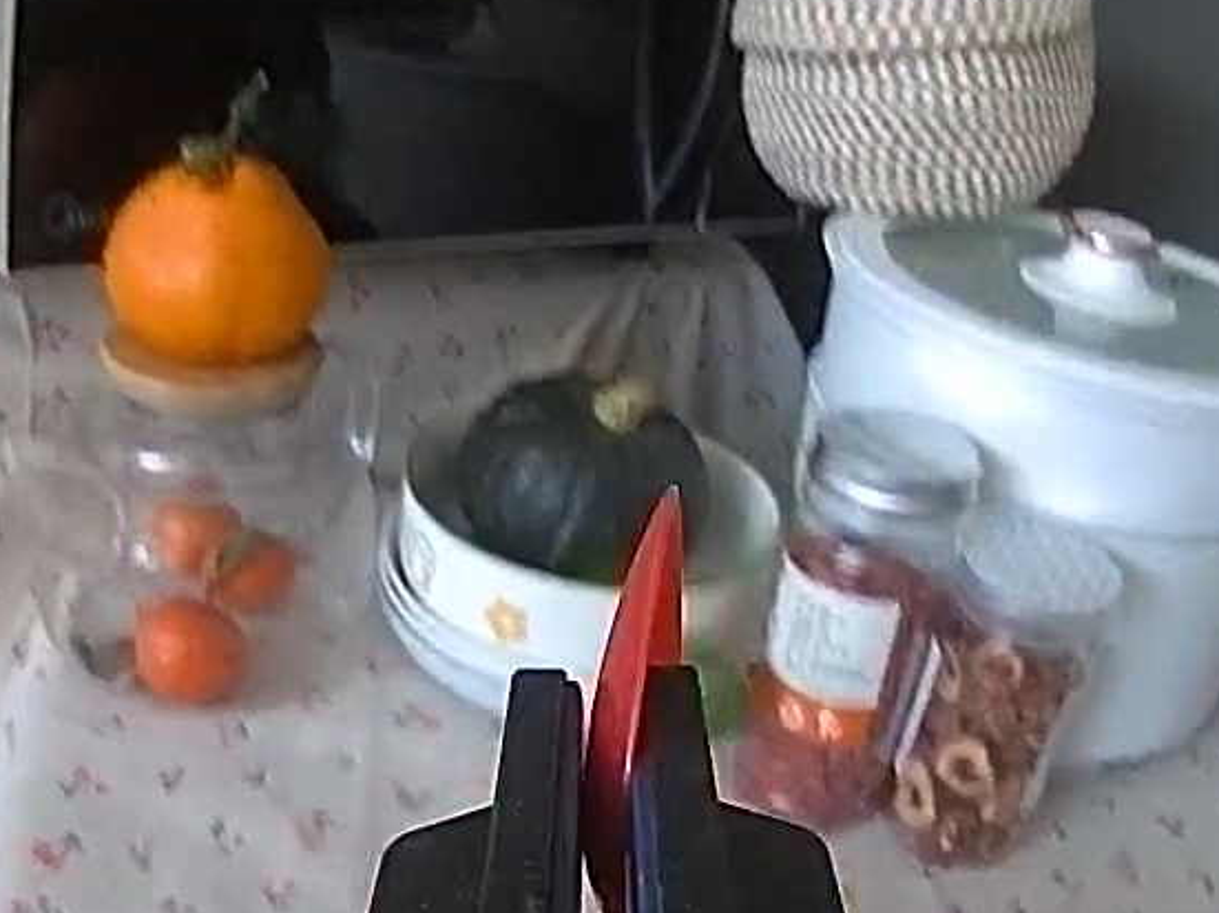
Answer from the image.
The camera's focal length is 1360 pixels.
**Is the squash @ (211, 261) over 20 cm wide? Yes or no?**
no

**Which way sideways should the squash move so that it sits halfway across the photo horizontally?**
right

